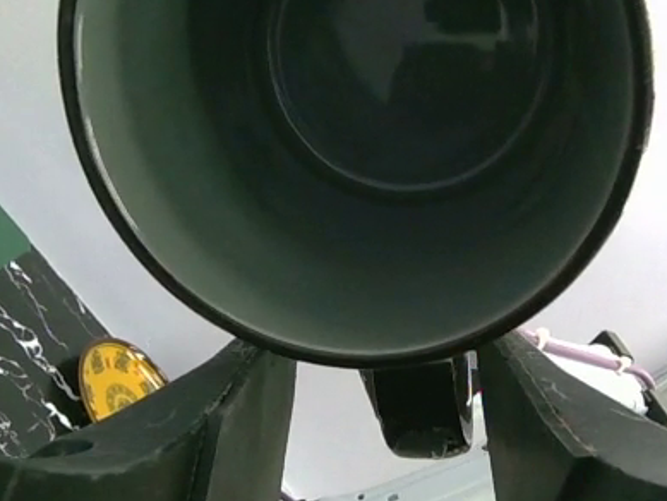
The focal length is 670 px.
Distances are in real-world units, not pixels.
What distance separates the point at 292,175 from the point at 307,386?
2.387ft

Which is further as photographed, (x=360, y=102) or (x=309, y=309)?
(x=360, y=102)

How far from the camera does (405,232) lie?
150 millimetres

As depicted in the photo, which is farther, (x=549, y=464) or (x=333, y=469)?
(x=333, y=469)

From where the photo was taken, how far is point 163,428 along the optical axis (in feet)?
0.277

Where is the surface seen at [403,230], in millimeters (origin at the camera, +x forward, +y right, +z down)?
(151, 16, -4)

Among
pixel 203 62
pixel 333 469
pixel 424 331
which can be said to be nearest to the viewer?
pixel 424 331

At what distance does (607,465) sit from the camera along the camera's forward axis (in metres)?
0.066

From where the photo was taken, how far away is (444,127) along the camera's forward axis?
0.509 feet

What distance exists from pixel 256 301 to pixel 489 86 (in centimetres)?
7.3

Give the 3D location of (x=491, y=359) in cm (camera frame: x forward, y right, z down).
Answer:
(12.8, 3.1, 2.1)

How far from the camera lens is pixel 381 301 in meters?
0.129

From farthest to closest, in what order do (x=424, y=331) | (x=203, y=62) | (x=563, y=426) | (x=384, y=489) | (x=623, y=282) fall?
(x=623, y=282) → (x=384, y=489) → (x=203, y=62) → (x=424, y=331) → (x=563, y=426)

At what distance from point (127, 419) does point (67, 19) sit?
6.4 cm

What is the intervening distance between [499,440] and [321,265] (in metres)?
0.049

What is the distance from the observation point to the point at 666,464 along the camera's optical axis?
0.067 meters

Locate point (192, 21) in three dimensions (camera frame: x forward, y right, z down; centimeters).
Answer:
(13.2, -2.7, -4.5)

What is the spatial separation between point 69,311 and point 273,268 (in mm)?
630

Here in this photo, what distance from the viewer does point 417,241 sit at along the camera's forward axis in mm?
147

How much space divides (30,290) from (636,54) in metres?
0.668

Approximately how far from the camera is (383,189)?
0.527ft

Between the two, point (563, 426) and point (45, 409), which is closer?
point (563, 426)

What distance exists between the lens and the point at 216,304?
11.5cm
